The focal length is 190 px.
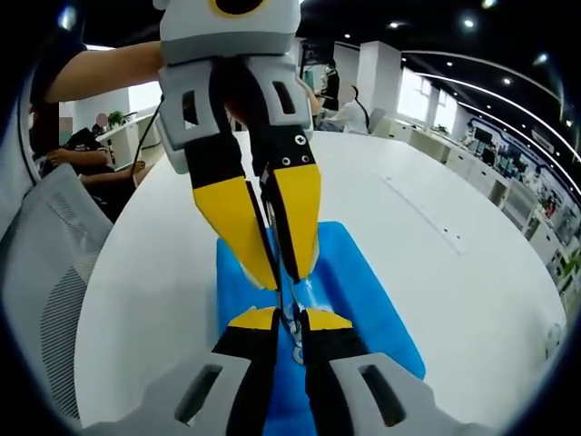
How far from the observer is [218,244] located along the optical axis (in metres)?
0.158

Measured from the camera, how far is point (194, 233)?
237 millimetres

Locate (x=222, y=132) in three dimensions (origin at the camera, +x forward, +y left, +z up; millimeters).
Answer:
(73, 30, 39)

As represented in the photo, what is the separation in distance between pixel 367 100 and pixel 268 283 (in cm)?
445.6

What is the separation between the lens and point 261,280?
7.2cm

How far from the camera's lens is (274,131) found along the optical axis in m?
0.080

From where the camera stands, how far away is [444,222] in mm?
307

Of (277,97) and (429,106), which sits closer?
(277,97)

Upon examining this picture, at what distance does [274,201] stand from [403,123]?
3.631 meters

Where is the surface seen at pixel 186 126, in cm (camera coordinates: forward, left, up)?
(6.8, 4.7, 4.2)

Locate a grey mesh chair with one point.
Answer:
(35, 273)

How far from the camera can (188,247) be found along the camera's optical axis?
217mm

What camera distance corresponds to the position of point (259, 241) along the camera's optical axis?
0.072m

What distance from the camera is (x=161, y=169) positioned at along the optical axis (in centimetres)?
40.2

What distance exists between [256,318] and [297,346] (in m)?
0.076

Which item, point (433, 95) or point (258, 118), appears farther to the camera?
point (433, 95)

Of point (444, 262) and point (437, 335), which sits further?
point (444, 262)

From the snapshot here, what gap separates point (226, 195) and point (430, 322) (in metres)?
0.234
